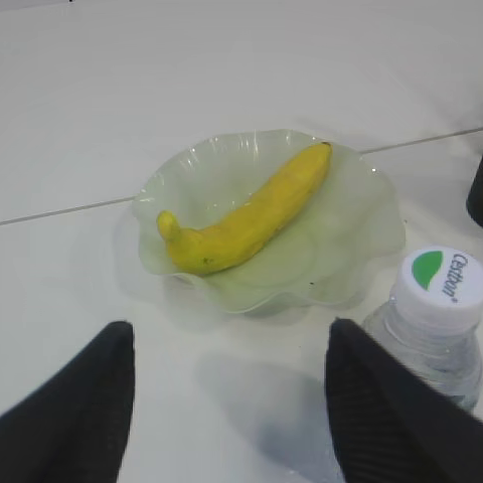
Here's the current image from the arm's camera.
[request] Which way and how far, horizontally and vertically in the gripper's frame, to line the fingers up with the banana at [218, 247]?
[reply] left 6mm; down 81mm
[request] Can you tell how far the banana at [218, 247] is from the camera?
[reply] 391mm
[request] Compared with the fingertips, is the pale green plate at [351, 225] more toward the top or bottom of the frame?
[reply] top
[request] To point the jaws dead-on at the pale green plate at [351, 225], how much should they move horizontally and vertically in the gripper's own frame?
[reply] right 109mm; down 79mm
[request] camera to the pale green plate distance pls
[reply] 430mm
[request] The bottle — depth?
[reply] 180mm
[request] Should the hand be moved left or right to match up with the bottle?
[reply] right
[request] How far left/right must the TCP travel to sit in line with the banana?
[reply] left 6mm
